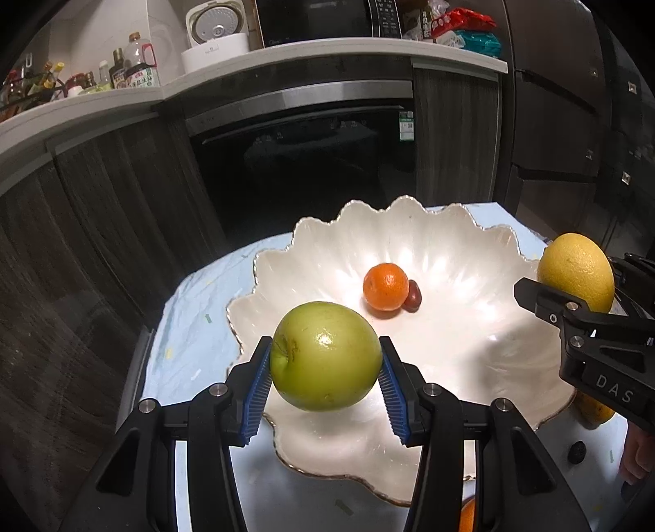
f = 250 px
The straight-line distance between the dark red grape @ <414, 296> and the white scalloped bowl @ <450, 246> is 8.4 centimeters.
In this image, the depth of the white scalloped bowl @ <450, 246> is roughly 25.8 centimeters.
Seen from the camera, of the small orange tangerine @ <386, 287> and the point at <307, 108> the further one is the point at <307, 108>.
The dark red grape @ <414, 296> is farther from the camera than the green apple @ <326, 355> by 14.5 centimeters.
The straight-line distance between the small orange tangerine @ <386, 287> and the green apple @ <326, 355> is 14.3 centimeters.
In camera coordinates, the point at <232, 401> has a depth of 6.9 centimeters.
